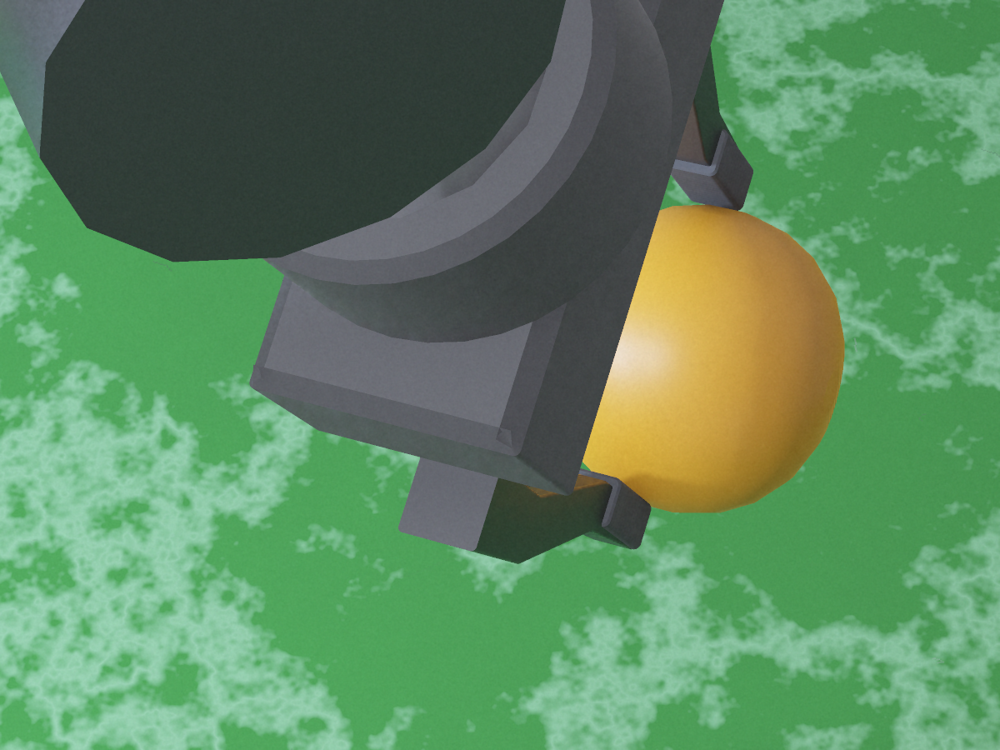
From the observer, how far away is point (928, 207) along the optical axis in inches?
34.13

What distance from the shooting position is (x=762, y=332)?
1.919 ft

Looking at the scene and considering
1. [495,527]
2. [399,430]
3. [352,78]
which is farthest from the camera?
[495,527]

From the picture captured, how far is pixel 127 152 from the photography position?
35.9 cm

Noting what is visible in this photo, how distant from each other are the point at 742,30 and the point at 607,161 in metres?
0.477

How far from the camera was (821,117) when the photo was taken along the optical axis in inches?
35.01

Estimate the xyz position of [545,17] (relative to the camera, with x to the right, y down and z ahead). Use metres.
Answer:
(0.006, -0.046, 0.373)

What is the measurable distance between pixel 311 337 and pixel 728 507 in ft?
0.502

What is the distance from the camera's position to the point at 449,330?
465mm

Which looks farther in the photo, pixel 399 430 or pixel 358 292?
pixel 399 430

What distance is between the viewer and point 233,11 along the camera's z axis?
0.348m

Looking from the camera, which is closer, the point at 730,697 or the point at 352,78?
the point at 352,78

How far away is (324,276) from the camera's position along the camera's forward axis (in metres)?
0.443

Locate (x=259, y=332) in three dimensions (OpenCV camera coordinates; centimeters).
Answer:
(-7.1, -1.2, 84.6)

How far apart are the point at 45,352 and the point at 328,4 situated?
50.4 cm

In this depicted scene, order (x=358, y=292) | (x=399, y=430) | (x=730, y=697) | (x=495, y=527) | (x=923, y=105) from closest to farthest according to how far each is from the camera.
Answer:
1. (x=358, y=292)
2. (x=399, y=430)
3. (x=495, y=527)
4. (x=730, y=697)
5. (x=923, y=105)

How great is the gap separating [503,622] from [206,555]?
0.282ft

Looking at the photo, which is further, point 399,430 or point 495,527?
point 495,527

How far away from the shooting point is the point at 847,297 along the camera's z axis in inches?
33.38

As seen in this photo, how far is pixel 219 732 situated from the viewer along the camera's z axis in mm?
768

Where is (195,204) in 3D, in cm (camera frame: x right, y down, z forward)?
(-3.9, -2.2, 37.2)

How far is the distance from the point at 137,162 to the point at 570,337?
0.133 metres
